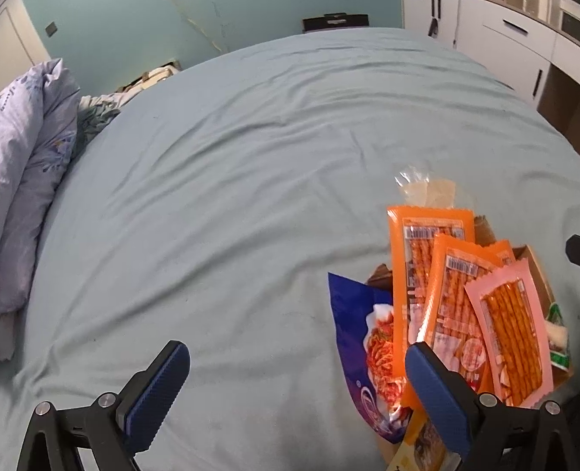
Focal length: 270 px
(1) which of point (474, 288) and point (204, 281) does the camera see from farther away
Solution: point (204, 281)
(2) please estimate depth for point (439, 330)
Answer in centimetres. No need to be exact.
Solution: about 14 centimeters
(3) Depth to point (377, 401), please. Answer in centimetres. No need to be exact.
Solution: about 12 centimeters
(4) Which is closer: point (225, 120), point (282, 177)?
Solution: point (282, 177)
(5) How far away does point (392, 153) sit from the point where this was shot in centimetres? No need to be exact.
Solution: about 33 centimeters
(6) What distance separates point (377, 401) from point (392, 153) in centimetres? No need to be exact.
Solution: about 31 centimeters
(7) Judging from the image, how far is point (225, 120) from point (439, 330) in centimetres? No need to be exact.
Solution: about 47 centimeters
